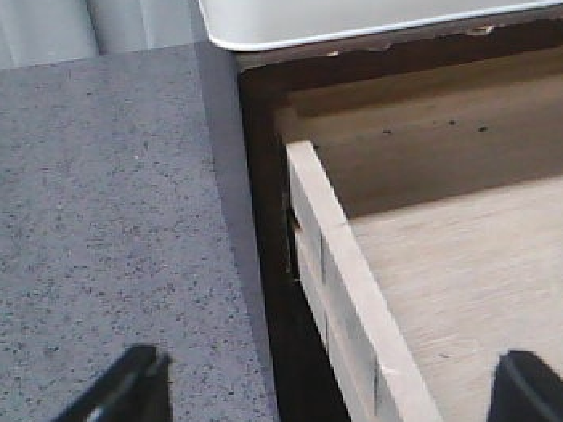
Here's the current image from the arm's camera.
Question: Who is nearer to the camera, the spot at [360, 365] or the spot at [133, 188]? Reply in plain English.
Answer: Going with the spot at [360, 365].

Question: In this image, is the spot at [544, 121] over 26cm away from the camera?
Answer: yes

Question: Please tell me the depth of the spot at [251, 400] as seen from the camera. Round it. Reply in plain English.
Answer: It's 41cm away.

